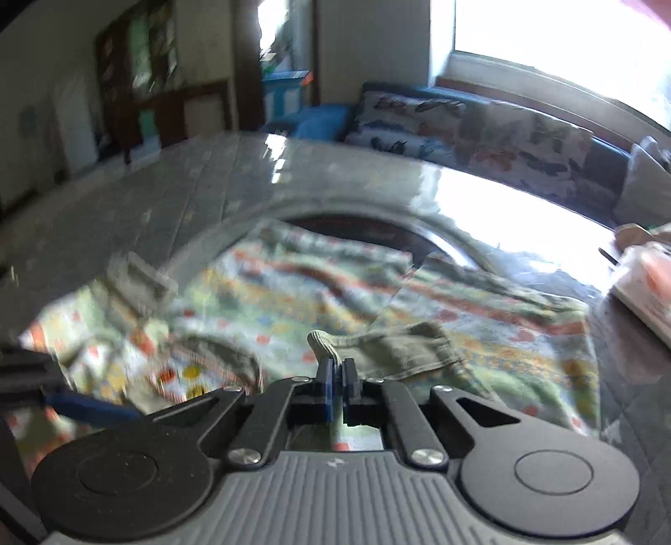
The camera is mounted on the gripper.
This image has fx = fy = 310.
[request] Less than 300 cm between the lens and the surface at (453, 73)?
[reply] yep
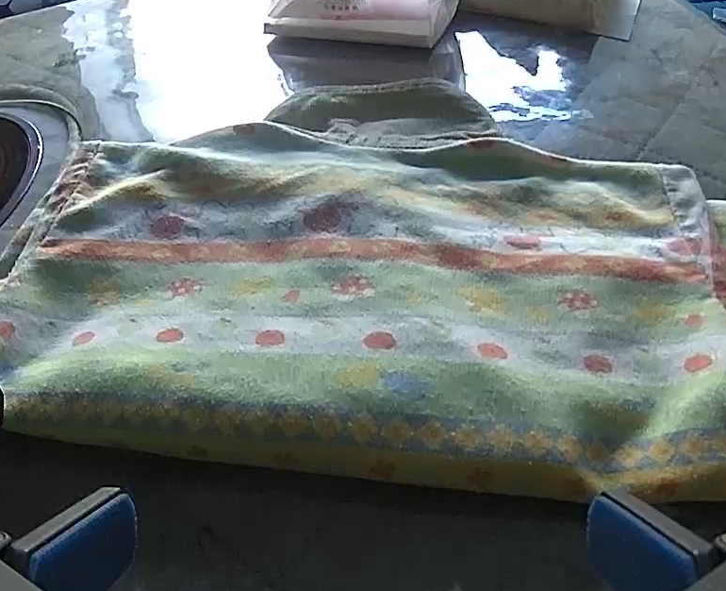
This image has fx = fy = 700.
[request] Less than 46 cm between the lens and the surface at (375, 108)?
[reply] yep
